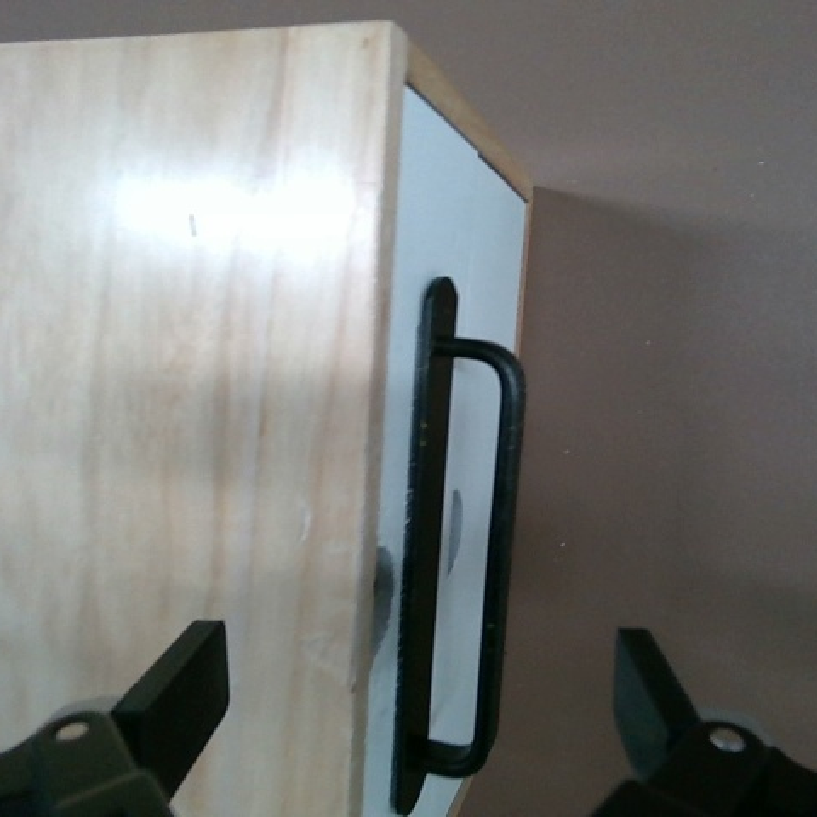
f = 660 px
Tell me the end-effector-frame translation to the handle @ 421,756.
0.2 in left / 2.8 in down / 2.9 in forward
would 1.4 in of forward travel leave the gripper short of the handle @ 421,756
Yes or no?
yes
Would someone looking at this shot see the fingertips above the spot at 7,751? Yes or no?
yes
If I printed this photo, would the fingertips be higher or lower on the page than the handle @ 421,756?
higher
